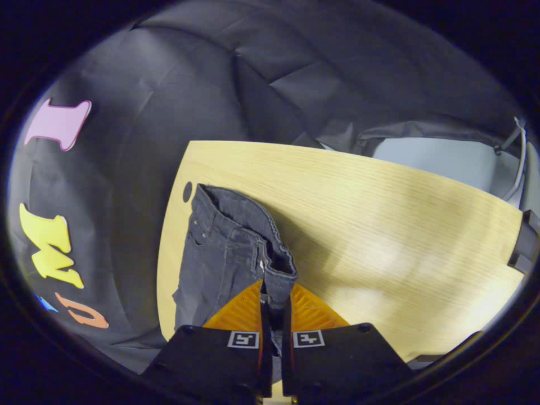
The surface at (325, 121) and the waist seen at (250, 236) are 82 cm apart.
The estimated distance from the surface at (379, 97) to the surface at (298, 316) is 88 cm.
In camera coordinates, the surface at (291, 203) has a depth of 21 cm.
